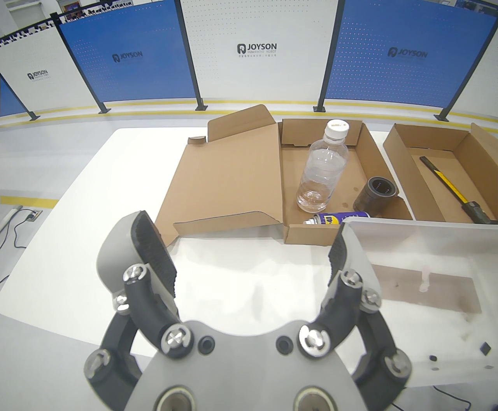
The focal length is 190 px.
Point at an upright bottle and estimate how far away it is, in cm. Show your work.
Position in the image: (324, 171)
Endpoints: (306, 160), (343, 171)
Span in pixels = sqrt((343 - 306)^2 + (171 - 160)^2) = 39 px
True span ≈ 6.1 cm
Depth = focal length * true span / span in pixels = 190 * 6.1 / 39 = 29.7 cm
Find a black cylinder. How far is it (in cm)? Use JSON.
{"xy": [375, 194], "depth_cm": 32.4}
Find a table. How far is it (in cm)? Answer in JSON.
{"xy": [77, 218], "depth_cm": 42.8}
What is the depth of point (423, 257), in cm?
32.3
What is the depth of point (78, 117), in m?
2.51
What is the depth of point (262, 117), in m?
0.48
